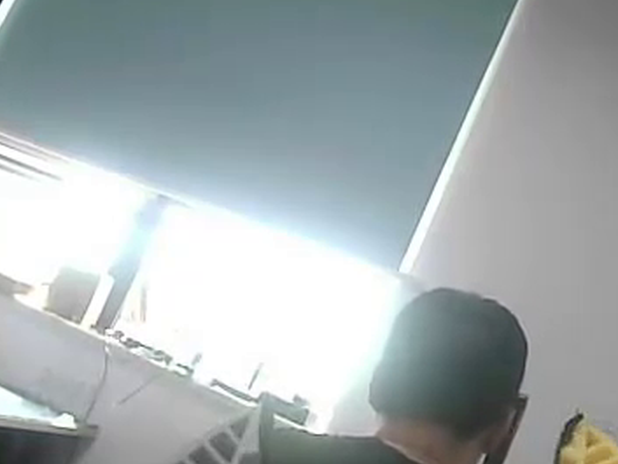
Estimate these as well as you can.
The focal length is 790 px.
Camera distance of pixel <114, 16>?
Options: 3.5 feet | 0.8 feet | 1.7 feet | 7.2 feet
7.2 feet
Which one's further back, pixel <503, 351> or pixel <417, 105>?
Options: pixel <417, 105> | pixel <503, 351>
pixel <417, 105>
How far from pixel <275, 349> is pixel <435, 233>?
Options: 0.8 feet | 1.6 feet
1.6 feet
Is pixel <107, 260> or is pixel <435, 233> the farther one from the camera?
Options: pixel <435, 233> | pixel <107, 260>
pixel <107, 260>
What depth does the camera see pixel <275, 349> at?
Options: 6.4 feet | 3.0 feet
6.4 feet
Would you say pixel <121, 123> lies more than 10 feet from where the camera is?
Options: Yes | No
No
